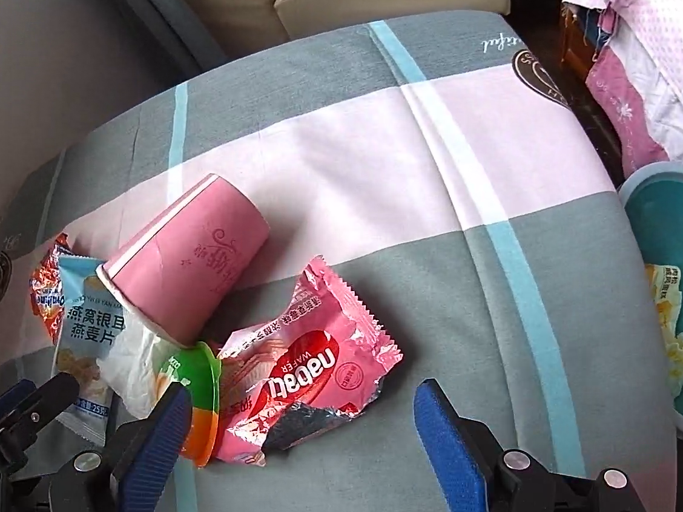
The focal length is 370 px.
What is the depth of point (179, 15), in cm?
64.3
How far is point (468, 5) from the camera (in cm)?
70.5
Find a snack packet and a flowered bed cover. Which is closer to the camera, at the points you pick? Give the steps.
Snack packet: pixel (304, 373), depth ≈ 17.4 cm
Flowered bed cover: pixel (416, 152), depth ≈ 21.9 cm
Depths: 17.4 < 21.9
Closer: snack packet
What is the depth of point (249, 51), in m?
0.83
